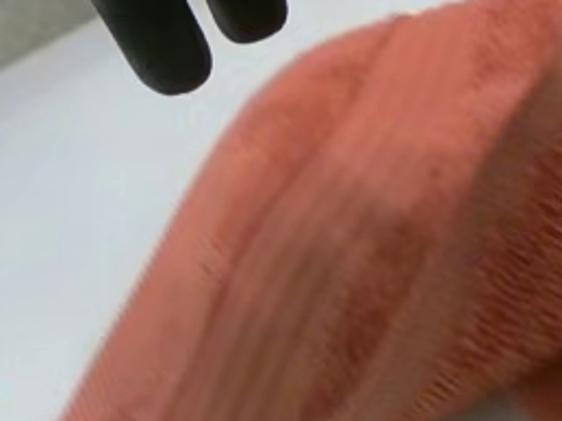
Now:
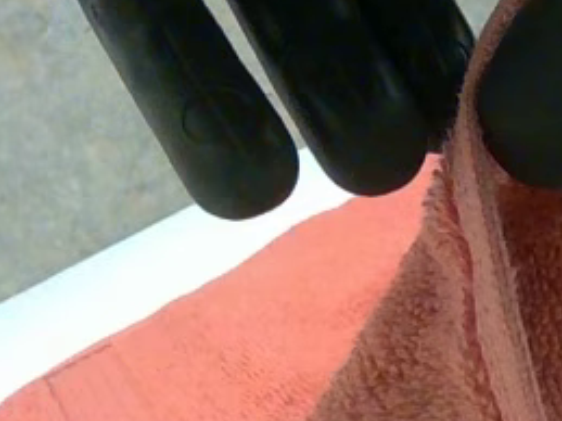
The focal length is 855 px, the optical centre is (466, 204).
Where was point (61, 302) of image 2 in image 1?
out of view
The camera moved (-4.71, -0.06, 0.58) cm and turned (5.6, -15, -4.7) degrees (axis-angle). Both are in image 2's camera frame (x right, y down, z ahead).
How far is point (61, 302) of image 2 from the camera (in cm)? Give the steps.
Same point in image 1: out of view, so can't triangulate
Depth by eye ≈ 55.0 cm
